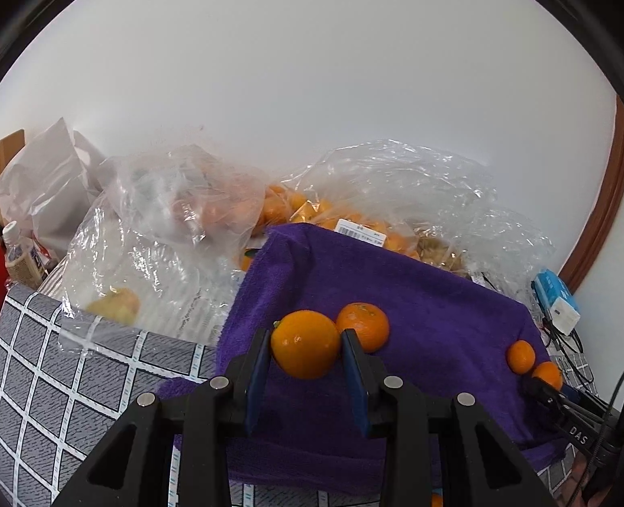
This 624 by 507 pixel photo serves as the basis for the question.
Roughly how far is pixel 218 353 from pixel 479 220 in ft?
1.210

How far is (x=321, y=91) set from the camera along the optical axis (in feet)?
0.928

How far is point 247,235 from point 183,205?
0.066 meters

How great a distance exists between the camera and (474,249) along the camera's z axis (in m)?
0.291

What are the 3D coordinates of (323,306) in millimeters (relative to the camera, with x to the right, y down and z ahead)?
(10, 44, 206)

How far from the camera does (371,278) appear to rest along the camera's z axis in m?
0.245

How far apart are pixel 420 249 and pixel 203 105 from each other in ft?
1.194

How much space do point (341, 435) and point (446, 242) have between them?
27.4cm

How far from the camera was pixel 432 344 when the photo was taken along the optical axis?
20.0 centimetres

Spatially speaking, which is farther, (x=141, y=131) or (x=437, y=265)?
(x=141, y=131)

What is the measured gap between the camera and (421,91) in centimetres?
26.9

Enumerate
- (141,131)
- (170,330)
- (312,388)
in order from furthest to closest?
(141,131) → (170,330) → (312,388)

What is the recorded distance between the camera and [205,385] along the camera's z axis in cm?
6.9

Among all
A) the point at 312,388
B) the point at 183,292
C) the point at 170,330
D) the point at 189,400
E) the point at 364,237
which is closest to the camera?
the point at 189,400

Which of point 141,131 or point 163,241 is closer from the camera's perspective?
point 163,241

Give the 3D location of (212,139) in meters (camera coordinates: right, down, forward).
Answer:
(-0.145, -0.171, 0.320)

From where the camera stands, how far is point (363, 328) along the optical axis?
165 mm

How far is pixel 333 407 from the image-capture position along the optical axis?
12.8cm

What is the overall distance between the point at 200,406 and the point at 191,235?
16.0cm

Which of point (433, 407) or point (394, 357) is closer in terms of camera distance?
point (433, 407)

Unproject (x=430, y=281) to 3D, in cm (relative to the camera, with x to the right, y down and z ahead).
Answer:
(13.0, 2.8, 24.8)

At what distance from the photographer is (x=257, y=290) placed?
165mm

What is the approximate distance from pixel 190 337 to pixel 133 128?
37.6cm
